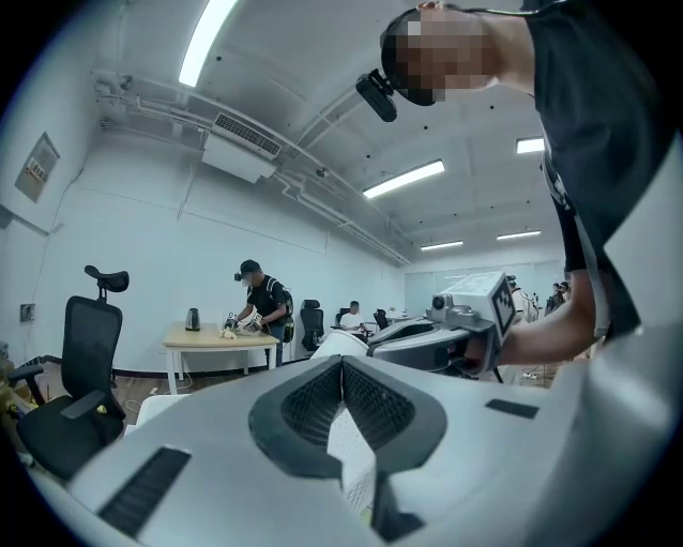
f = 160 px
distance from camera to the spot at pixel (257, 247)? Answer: approx. 2.39 metres
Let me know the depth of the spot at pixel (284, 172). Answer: approx. 2.12 metres
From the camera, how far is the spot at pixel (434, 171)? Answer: approx. 1.75 metres
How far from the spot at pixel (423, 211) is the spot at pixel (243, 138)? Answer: approx. 4.32 metres
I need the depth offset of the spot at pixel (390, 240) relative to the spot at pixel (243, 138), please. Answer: approx. 3.62 metres
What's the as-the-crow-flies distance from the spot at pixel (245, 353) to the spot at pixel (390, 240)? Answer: approx. 4.81 metres
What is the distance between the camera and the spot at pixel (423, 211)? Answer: approx. 4.04 metres
